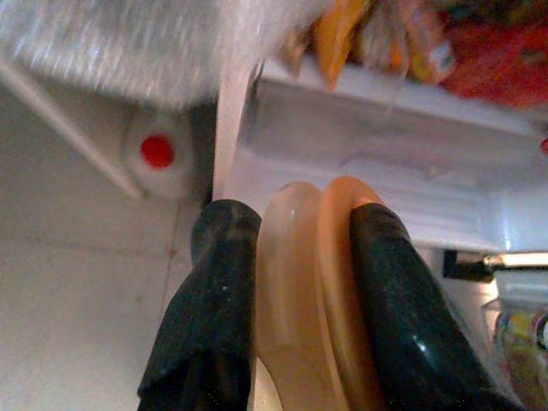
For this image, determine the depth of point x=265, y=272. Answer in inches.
3.0 in
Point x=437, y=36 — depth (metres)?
0.382 m
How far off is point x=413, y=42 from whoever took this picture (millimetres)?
404 mm
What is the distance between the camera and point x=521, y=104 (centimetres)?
43.9 cm
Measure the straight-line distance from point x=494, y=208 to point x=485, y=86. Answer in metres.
0.404 m
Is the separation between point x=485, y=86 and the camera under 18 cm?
No
